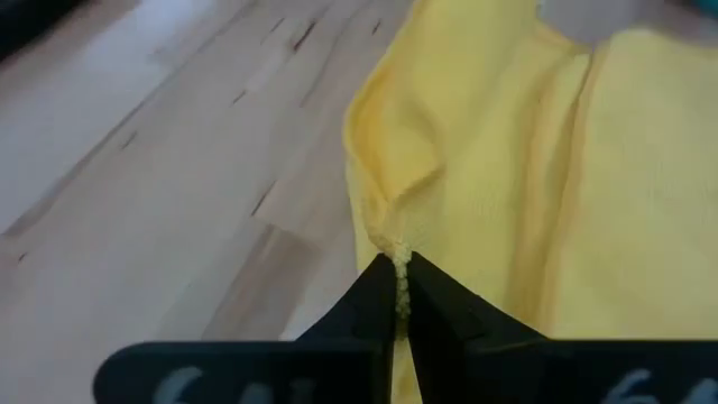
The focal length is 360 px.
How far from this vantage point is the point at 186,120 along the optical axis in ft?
0.61

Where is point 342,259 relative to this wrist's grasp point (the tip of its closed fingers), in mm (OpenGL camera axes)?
(-18, -3, -40)

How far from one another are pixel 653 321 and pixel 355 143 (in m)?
0.14

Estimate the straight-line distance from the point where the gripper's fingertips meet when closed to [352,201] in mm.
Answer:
55

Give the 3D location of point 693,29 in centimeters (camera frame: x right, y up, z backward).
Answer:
(19.9, 10.6, -21.6)

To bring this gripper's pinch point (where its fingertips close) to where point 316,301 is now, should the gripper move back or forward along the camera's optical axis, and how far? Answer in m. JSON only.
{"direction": "forward", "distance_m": 0.032}

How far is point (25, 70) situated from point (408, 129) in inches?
8.74

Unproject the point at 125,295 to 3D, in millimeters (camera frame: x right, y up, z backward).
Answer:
(-94, -36, -143)

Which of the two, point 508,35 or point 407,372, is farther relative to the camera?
point 508,35

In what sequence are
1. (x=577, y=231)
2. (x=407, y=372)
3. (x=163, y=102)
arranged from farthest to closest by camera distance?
(x=163, y=102), (x=577, y=231), (x=407, y=372)

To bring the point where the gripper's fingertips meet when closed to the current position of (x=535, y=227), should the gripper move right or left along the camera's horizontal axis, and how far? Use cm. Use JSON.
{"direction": "right", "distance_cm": 6.2}

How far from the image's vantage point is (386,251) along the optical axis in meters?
0.11

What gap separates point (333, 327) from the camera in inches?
2.45

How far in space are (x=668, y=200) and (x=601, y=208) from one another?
0.098 feet

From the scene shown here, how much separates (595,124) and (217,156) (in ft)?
0.59

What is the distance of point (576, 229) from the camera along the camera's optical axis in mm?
146

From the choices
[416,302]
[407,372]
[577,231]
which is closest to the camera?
[416,302]

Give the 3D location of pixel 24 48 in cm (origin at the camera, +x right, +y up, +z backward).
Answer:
(-20.1, 9.3, -21.4)

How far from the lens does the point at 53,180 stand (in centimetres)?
17.0

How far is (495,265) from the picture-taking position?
0.473 feet

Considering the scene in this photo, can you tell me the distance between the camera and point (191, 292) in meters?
0.14

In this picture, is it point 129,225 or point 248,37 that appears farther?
point 248,37

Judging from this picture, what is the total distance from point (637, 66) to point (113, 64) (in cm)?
28.7

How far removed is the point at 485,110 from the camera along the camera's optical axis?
0.18 metres

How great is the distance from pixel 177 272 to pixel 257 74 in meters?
0.12

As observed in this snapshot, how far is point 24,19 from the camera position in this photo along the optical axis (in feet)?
0.70

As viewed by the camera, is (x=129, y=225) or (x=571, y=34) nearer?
(x=129, y=225)
